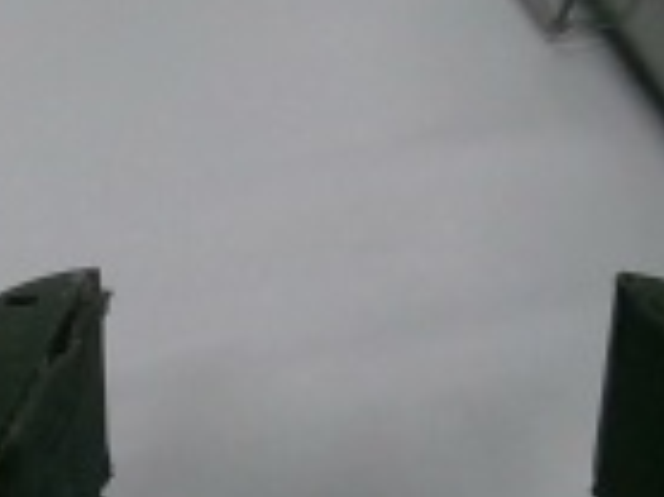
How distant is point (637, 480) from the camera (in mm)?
94

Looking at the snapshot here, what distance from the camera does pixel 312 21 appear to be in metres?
0.193

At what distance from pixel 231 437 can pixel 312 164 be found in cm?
5.1

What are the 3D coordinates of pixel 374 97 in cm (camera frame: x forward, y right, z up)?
(18.2, 0.7, 2.6)

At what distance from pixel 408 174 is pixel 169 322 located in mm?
48

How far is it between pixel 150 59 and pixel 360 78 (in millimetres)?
37

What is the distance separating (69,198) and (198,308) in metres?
0.030

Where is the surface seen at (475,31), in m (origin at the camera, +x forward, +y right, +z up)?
(0.194, 0.026, 0.040)

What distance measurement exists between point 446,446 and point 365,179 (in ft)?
0.160

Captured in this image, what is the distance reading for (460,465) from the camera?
142 millimetres

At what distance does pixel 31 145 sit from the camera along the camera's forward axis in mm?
170

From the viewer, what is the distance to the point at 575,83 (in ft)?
0.615

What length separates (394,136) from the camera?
17.7cm

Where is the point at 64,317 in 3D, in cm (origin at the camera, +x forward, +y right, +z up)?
(8.9, -2.4, -0.6)

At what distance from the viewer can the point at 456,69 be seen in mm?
188

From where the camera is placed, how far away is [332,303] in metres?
0.156

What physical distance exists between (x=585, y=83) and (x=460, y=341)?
0.198 feet

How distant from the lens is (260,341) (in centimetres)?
15.1
